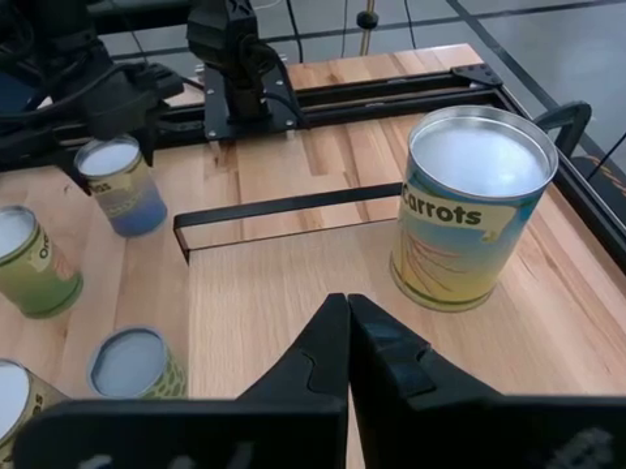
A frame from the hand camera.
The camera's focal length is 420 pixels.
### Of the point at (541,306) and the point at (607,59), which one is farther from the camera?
the point at (607,59)

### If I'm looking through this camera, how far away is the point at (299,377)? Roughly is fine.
6cm

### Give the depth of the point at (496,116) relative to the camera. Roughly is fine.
21cm

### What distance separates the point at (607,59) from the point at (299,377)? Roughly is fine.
294cm

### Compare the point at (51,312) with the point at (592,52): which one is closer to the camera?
the point at (51,312)

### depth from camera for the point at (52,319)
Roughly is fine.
43cm

